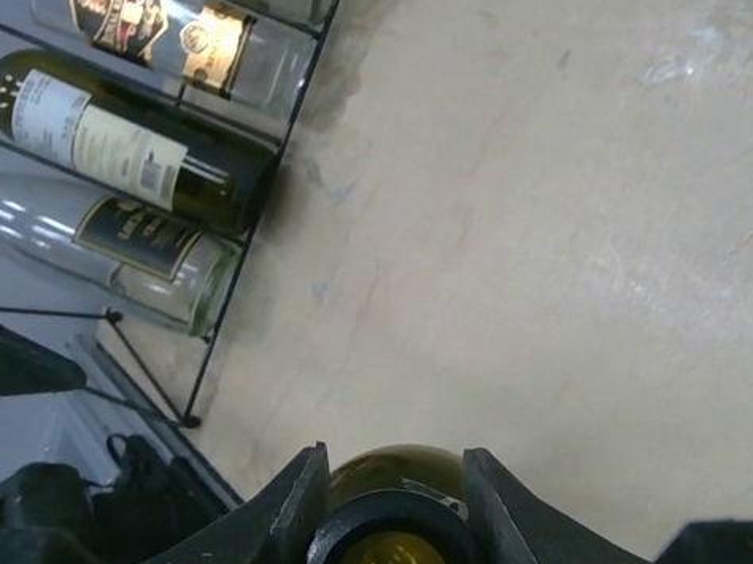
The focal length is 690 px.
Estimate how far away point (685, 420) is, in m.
0.318
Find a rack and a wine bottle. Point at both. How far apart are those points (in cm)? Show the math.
Rack: at (181, 421), depth ≈ 59.7 cm
Wine bottle: at (69, 115), depth ≈ 48.6 cm
Difference in the image plane ≈ 24.4 cm
Depth difference = 59.7 - 48.6 = 11.1 cm
Total distance = √(difference in the image plane² + depth difference²) = √(24.4² + 11.1²) = 26.8 cm
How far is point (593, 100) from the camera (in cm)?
37.1
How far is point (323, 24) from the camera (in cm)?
51.3
